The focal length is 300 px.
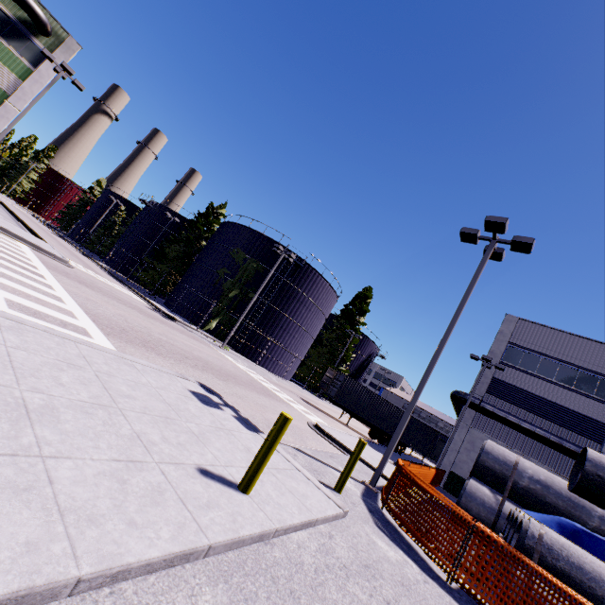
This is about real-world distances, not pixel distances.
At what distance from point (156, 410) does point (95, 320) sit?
20.8ft

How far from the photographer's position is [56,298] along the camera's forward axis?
959 cm

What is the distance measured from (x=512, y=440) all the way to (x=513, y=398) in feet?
10.2

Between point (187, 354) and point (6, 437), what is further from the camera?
point (187, 354)

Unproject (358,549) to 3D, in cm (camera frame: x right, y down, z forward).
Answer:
(94, 413, 505)

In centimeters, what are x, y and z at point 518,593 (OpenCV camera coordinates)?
(385, 519, 540)

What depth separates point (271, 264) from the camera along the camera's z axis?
106 ft

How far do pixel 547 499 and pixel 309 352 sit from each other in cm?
3367

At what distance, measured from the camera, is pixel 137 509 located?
2818 millimetres

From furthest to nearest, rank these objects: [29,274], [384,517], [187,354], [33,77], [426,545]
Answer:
1. [33,77]
2. [187,354]
3. [29,274]
4. [384,517]
5. [426,545]

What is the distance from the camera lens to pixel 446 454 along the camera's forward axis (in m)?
23.5

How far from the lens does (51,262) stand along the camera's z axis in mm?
16203

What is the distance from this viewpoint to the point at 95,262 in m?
35.3

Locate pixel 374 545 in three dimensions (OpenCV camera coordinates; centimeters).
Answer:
(133, 449, 558)

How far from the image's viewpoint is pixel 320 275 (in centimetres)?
3466

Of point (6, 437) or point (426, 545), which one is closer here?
point (6, 437)

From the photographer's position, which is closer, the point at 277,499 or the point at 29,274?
the point at 277,499

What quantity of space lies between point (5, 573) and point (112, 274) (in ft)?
117

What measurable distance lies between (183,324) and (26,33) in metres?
25.2

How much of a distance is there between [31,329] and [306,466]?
663 centimetres

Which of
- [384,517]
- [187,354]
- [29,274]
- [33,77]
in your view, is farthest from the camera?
[33,77]

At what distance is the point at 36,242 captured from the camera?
59.6ft

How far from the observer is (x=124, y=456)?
346 centimetres
